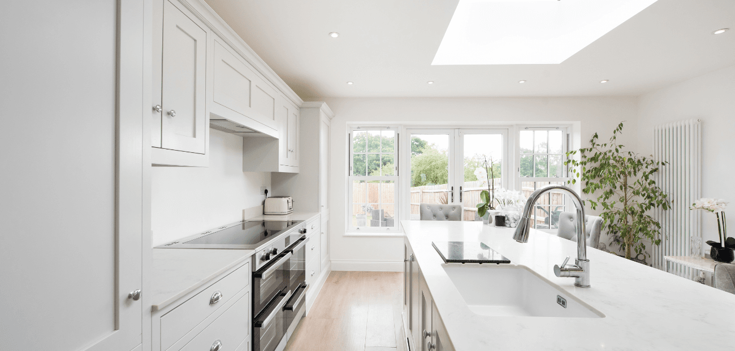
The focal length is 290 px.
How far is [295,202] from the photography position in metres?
3.48

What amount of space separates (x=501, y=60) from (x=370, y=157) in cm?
208

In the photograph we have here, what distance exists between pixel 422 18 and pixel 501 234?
164cm

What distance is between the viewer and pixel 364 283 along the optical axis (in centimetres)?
352

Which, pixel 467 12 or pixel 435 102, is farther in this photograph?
pixel 435 102

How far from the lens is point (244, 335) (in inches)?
60.0

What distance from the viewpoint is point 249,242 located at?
1777mm

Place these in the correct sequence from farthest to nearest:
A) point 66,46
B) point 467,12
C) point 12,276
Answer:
point 467,12
point 66,46
point 12,276

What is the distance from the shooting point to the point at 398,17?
2020 mm

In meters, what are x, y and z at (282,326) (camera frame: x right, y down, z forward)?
(-0.60, 1.06, 2.02)

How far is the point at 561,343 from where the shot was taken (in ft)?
2.07

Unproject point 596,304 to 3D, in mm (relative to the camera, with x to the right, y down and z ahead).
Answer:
(667, 376, 836)

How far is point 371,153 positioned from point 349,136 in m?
0.41

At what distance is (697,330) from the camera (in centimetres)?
69

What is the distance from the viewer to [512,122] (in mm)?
4055

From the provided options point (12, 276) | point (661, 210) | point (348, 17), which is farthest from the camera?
point (661, 210)

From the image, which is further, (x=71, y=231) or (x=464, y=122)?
(x=464, y=122)

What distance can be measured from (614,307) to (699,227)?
3.74 m

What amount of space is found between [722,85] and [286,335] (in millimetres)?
4767

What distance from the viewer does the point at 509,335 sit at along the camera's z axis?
2.19 feet

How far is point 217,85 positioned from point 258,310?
1348mm

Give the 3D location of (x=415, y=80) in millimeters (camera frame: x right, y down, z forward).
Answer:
(550, -1091, 3309)

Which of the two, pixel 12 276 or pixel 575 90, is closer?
pixel 12 276
